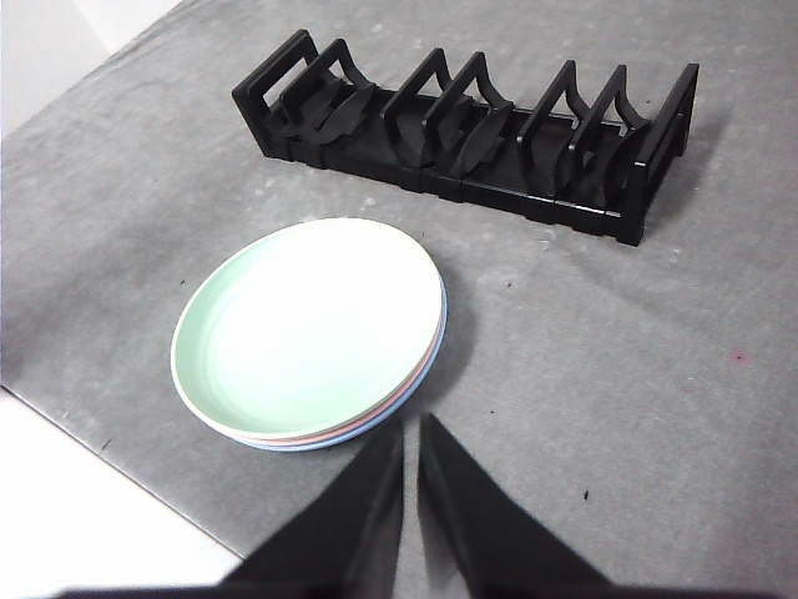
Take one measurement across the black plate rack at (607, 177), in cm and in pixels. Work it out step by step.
Real span: about 41.0 cm
Edges: (245, 118), (679, 155)
Apparent span = sqrt((679 - 245)^2 + (155 - 118)^2) = 436 px
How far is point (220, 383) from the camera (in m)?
0.418
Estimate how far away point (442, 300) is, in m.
0.400
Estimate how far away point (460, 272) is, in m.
0.451
